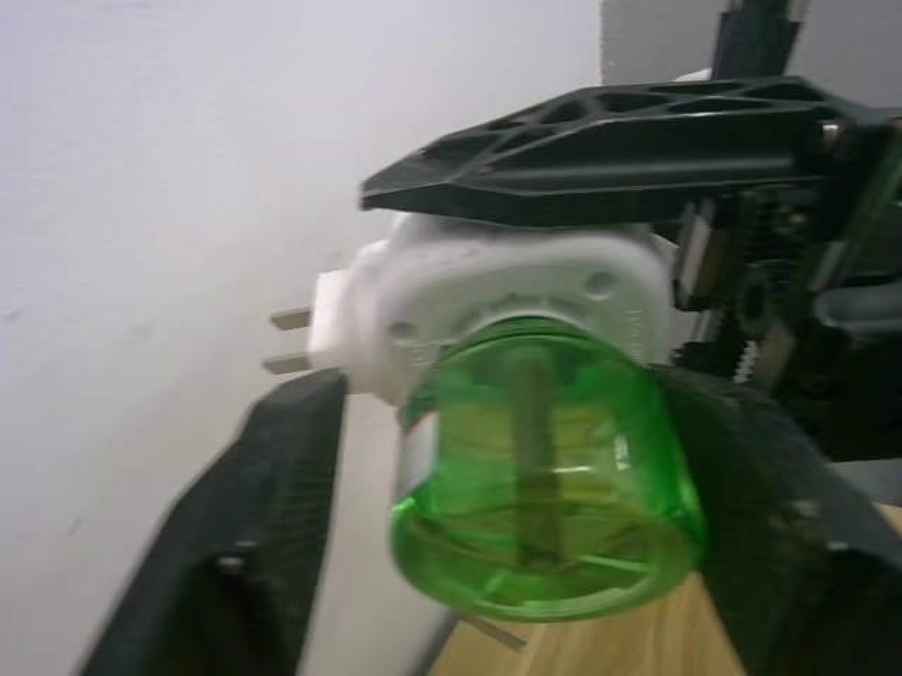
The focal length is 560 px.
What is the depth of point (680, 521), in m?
0.078
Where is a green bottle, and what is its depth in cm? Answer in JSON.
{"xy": [546, 507], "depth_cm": 7.8}
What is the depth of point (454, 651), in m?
0.324
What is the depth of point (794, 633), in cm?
6.2
